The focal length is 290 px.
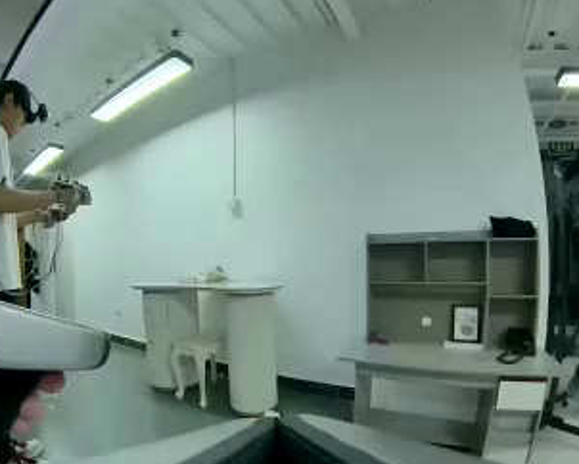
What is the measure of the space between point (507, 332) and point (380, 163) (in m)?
1.160

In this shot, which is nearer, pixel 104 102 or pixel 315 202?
pixel 315 202

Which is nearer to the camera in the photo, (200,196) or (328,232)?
(328,232)

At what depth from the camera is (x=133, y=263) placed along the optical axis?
8.891ft

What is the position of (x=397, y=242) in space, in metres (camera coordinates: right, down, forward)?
(0.574, 0.048, 1.495)

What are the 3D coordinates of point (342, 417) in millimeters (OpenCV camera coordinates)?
(308, 1027, 1412)

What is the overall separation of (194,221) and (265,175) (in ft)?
2.440

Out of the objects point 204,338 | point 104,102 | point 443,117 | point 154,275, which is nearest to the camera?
point 443,117

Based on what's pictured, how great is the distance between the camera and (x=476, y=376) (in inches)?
38.48

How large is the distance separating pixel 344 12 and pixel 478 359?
2063mm

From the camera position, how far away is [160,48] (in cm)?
209.7

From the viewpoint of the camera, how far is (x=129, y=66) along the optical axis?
220.9 cm

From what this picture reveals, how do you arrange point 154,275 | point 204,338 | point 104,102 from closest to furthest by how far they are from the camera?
point 204,338 → point 104,102 → point 154,275

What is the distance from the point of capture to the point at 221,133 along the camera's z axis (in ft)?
7.495

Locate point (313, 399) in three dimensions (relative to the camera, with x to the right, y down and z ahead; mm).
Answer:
(159, 1042, 1621)

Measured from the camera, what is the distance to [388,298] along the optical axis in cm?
157.8

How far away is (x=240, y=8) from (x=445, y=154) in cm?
168.9

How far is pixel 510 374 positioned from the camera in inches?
35.76

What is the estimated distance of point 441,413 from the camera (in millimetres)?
1306

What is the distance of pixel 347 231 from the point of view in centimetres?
173.6

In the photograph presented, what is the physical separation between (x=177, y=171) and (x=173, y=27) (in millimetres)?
1175

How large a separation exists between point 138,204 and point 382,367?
8.703 ft

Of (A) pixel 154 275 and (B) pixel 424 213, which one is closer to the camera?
(B) pixel 424 213
